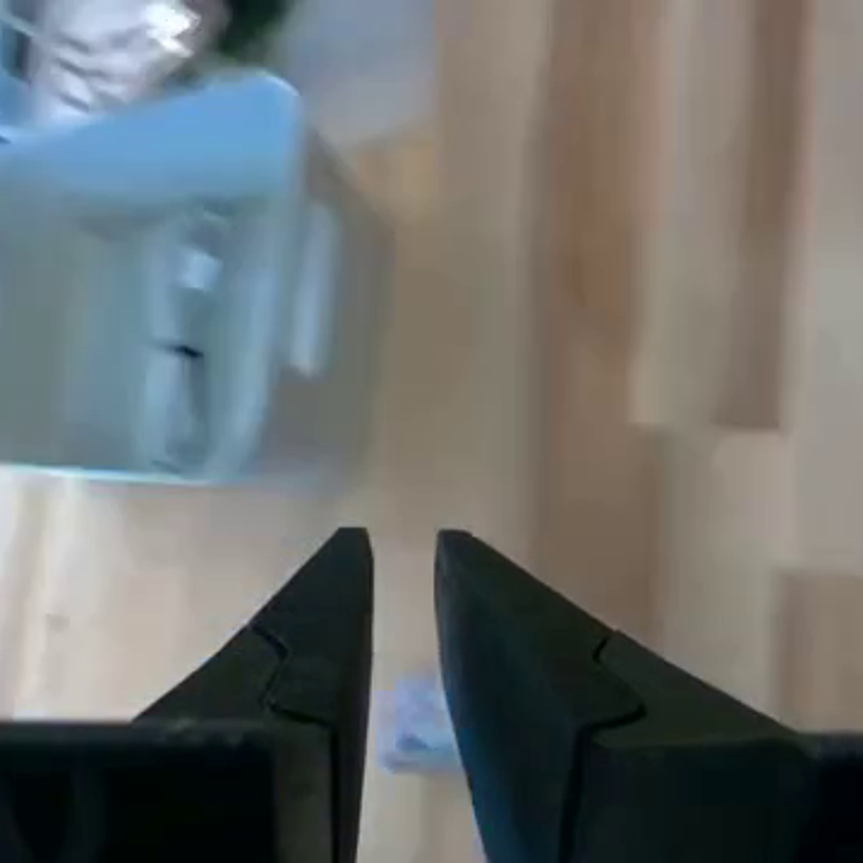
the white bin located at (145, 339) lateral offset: 10 cm to the left
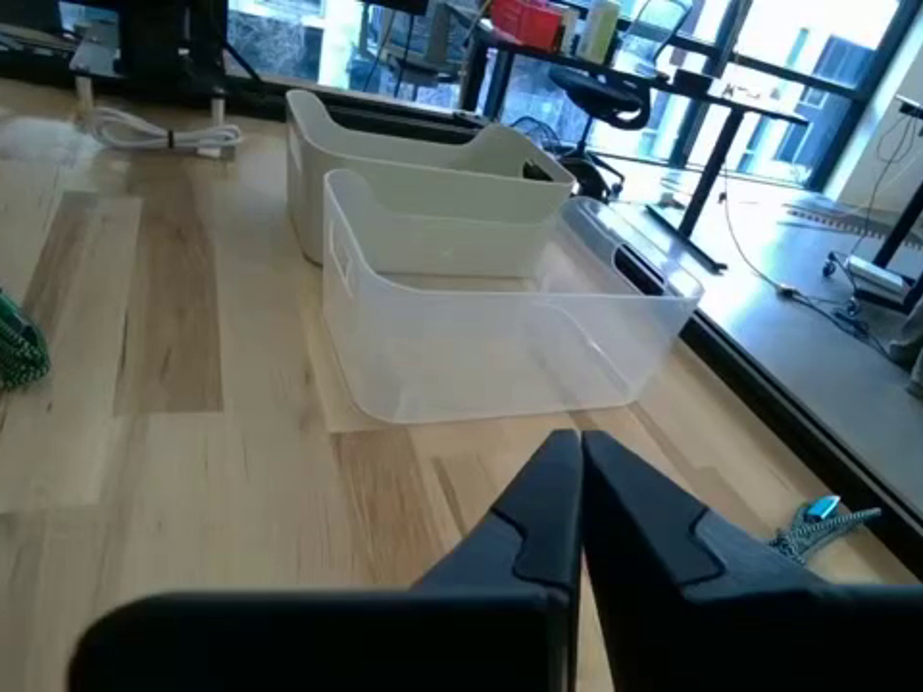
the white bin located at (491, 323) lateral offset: 3 cm to the left
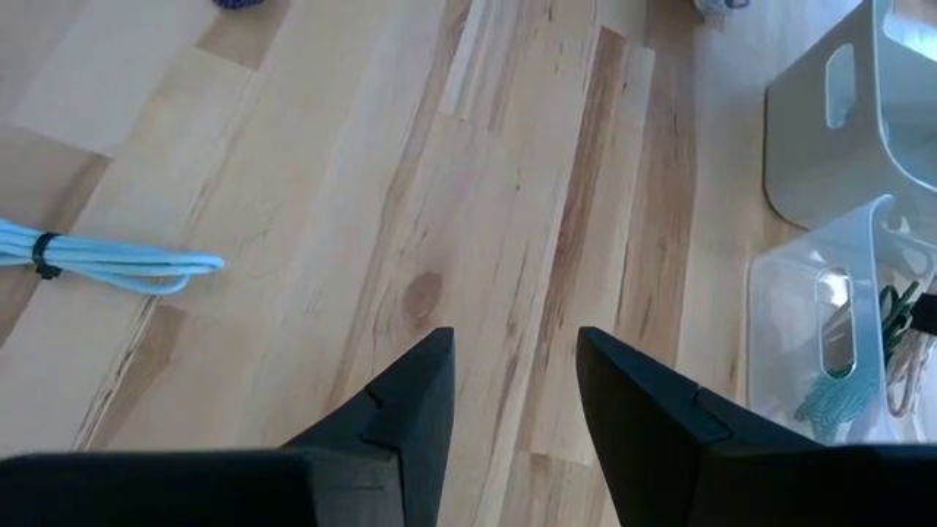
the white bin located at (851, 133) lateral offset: 21 cm to the right
